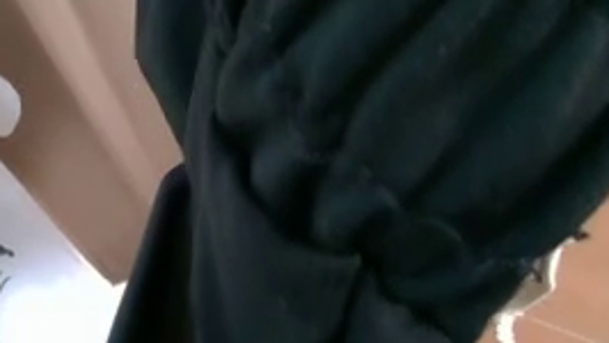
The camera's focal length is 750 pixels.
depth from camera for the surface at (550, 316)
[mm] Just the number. 1313
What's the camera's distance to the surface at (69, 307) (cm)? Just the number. 80.7
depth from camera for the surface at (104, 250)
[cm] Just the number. 117.3
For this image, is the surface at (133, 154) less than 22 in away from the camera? no
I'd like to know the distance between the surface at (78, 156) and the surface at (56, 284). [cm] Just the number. 27.4
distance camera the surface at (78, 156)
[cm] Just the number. 100.3
